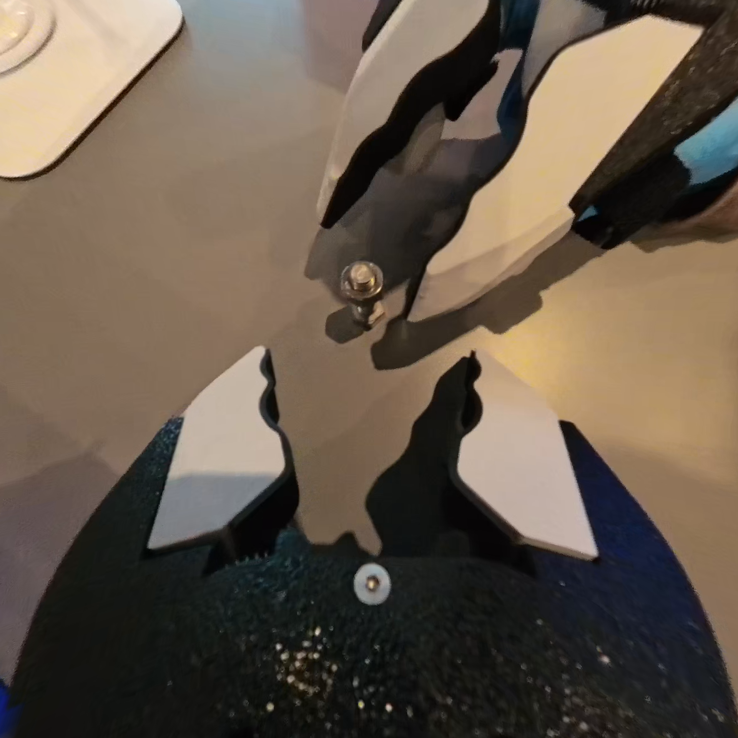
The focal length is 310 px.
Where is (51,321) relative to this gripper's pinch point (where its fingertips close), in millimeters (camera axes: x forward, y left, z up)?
(18, 166, 16)

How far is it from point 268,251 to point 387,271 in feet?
0.21

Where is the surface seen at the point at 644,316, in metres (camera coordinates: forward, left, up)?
(0.147, -0.131, 0.025)

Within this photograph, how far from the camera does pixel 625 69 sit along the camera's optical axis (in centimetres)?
7.5

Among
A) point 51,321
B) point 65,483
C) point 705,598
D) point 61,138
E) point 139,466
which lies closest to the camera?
point 139,466

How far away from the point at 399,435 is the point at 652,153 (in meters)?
0.12

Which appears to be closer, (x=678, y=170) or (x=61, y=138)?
(x=678, y=170)

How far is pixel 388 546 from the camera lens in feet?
0.42

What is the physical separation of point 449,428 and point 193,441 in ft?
0.33

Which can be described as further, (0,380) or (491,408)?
(0,380)

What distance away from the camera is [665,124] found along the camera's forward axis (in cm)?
7.2

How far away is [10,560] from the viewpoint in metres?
0.13

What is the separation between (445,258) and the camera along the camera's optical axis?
0.319ft

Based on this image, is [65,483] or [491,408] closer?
[491,408]

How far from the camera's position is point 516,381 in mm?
103

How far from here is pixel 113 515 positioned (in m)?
0.06

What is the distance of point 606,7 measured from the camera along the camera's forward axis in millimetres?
85

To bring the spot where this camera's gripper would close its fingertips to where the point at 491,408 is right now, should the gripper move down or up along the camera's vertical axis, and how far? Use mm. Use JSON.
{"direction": "down", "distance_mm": 21}

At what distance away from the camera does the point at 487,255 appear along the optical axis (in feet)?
0.30

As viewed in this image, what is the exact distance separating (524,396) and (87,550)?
0.364ft

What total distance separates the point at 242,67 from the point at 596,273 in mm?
249

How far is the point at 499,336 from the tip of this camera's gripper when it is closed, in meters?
0.06

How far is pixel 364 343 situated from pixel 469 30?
0.11 meters

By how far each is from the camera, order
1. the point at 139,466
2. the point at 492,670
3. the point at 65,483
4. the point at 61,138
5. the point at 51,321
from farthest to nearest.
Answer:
the point at 61,138, the point at 51,321, the point at 65,483, the point at 139,466, the point at 492,670

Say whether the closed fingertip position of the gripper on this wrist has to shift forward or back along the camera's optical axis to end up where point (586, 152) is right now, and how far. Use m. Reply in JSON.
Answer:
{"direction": "back", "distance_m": 0.065}

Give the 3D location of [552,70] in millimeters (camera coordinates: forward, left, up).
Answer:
(81, -48, 78)

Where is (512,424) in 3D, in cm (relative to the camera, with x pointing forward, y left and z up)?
(8.6, -4.0, -1.5)
